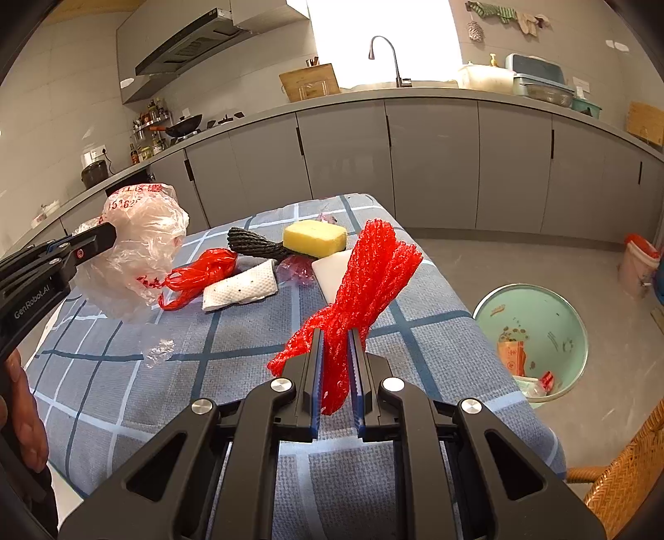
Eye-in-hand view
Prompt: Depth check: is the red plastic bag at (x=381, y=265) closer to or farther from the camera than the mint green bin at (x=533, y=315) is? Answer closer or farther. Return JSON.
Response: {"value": "closer"}

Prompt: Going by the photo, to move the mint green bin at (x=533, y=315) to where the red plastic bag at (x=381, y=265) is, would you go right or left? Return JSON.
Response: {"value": "left"}

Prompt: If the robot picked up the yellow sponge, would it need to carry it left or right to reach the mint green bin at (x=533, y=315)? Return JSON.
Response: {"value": "right"}

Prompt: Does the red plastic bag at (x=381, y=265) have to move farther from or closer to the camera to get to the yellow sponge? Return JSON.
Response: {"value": "farther"}

